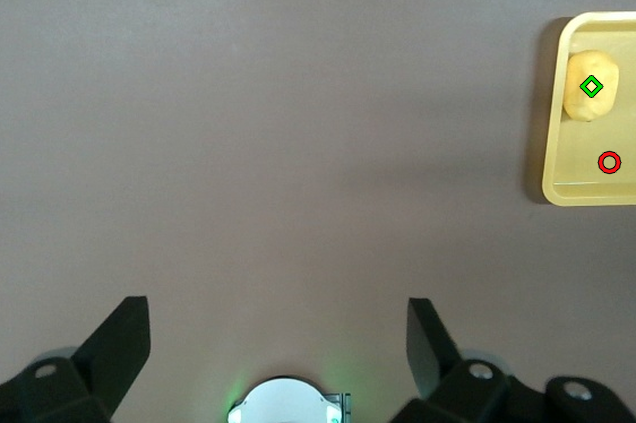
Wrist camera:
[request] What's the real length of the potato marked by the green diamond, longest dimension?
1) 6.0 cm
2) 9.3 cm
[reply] 2) 9.3 cm
